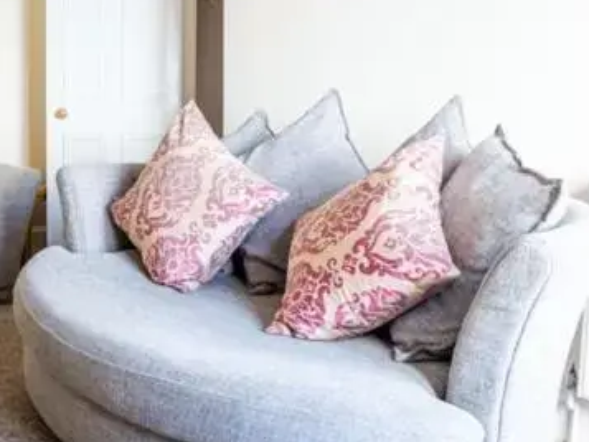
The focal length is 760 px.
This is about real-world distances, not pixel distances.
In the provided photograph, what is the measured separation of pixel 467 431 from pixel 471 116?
1.30 m

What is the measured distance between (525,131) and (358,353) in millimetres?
1041

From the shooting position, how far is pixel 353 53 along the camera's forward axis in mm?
2887

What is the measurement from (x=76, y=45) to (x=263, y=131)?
175 centimetres

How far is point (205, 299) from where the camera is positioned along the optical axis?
2156mm

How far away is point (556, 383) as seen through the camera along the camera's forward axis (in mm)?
1770

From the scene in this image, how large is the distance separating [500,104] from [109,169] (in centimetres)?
126

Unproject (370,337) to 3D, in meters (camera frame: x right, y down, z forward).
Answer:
(0.16, 0.27, 1.96)

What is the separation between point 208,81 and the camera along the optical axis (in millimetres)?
5200

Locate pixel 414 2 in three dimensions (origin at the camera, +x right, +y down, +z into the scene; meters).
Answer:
(0.39, -0.75, 2.71)

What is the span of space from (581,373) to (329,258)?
2.96 ft

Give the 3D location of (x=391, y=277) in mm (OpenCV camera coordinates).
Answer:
(198, 122, 1838)

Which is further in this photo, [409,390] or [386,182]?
[386,182]

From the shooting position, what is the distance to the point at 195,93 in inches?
187

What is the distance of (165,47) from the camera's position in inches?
158

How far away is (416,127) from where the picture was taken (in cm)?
274

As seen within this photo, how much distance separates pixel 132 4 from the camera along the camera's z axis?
13.0ft

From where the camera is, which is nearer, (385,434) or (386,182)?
(385,434)

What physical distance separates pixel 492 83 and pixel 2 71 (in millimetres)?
2960

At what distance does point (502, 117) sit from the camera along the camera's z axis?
2.55 metres
